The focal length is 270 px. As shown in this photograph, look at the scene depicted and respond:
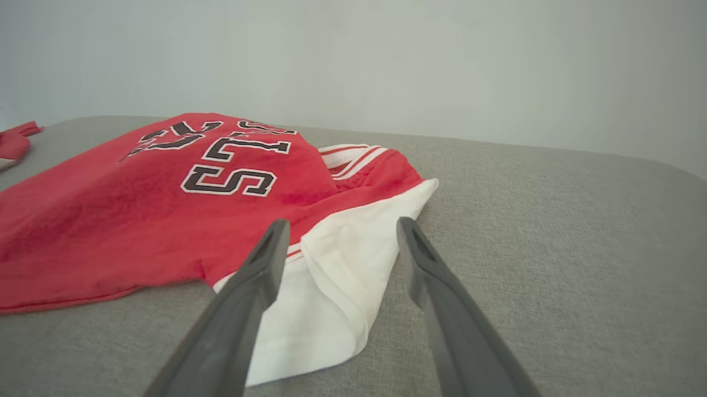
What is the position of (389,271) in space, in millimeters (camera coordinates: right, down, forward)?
(22, 33, 170)

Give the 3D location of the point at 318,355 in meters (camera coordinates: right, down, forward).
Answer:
(-0.019, 0.071, 0.140)

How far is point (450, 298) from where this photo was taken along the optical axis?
7.3cm

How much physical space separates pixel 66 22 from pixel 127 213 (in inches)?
29.29

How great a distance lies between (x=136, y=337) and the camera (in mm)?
149

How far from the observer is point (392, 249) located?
0.17m

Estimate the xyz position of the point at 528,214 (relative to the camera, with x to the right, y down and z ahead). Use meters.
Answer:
(0.145, -0.004, 0.224)

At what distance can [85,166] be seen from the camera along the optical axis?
234 mm

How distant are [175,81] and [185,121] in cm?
41.0

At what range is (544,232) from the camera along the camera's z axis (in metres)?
0.21

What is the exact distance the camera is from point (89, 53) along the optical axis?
59.4 centimetres

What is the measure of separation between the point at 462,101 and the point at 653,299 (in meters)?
0.43

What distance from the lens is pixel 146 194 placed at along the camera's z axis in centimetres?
20.7

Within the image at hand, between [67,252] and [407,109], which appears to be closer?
[67,252]

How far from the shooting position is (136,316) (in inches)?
6.25

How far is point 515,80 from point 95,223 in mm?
592

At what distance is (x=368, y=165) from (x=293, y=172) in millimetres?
67

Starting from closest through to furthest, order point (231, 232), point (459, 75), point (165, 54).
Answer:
point (231, 232) < point (459, 75) < point (165, 54)

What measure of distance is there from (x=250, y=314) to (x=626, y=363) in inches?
7.49

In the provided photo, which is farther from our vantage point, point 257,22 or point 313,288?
point 257,22

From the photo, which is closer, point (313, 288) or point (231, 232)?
point (313, 288)

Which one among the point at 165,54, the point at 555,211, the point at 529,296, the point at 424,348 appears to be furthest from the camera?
the point at 165,54

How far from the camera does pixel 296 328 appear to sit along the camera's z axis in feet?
0.48
